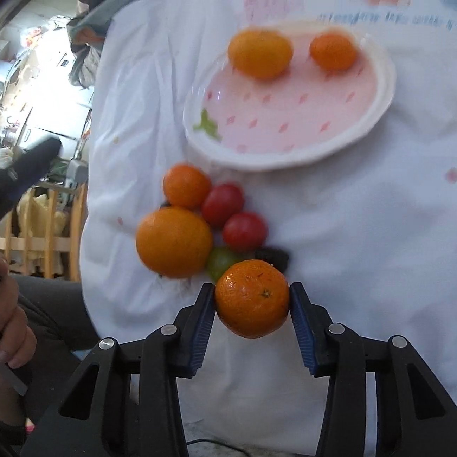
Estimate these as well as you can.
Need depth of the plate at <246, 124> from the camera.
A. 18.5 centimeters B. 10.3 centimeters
A
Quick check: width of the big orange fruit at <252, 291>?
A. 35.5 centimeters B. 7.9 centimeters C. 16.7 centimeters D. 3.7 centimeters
D
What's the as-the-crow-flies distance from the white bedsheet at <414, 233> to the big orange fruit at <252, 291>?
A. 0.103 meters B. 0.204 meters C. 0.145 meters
A
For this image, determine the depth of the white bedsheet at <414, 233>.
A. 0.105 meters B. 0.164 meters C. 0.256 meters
A
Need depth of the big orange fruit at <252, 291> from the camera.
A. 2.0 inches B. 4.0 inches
B
